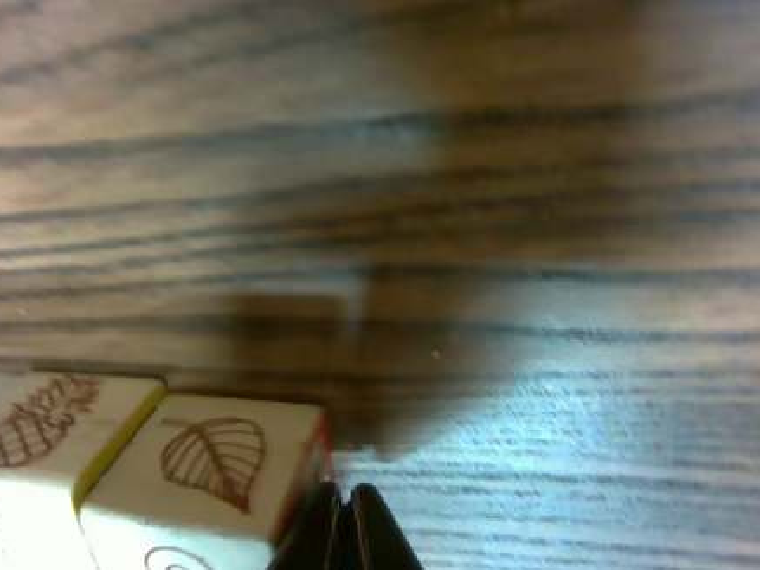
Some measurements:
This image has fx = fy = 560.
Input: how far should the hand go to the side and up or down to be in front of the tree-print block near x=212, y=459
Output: Translate 2.0 centimeters to the left and 1.3 centimeters up.
